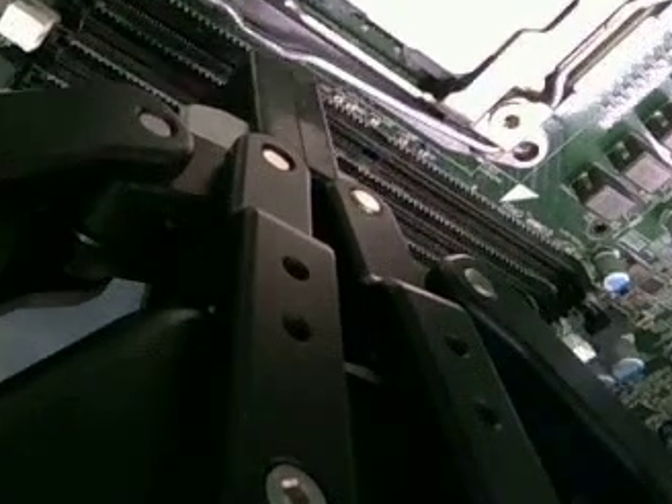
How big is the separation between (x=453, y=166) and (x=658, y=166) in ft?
0.140

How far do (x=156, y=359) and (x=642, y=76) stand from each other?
134 millimetres

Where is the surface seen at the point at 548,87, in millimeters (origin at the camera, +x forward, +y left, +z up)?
(174, -44, 34)

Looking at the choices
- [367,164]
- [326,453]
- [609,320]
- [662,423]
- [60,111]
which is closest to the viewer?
[326,453]

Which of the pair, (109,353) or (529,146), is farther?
(529,146)

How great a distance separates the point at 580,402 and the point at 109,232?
6.4 cm

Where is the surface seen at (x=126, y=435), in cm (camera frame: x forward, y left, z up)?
(7.4, 1.9, -1.7)

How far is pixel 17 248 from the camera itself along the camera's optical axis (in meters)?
0.099

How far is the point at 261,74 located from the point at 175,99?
0.104 feet

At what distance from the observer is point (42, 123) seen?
97 mm

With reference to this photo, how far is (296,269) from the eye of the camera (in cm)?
9.7

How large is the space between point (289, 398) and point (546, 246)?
0.464ft

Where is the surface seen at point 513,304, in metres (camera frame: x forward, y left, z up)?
(0.128, -0.026, -0.007)

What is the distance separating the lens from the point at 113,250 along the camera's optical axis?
0.357 feet

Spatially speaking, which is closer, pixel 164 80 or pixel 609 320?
pixel 164 80

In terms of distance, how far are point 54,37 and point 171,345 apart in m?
0.089

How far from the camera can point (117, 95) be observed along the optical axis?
0.112m

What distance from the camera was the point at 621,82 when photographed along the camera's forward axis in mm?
179

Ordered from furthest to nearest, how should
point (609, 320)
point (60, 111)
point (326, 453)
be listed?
point (609, 320)
point (60, 111)
point (326, 453)

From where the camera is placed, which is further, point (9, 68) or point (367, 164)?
point (367, 164)

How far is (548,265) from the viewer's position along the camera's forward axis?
0.209m

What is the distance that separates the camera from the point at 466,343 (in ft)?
0.334

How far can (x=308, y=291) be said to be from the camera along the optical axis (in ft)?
0.305
